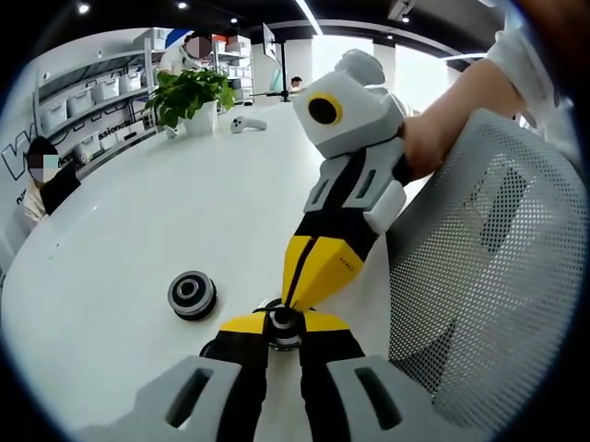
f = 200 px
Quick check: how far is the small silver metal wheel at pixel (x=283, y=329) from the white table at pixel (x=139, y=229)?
24.9 cm
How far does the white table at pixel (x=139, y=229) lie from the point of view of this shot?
22.2 cm
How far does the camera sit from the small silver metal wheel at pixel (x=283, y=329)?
11.6 cm
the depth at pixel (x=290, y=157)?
38.9 cm
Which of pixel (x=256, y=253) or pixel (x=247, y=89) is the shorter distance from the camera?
Pixel (x=256, y=253)
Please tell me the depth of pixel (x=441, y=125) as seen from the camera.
13.7 cm
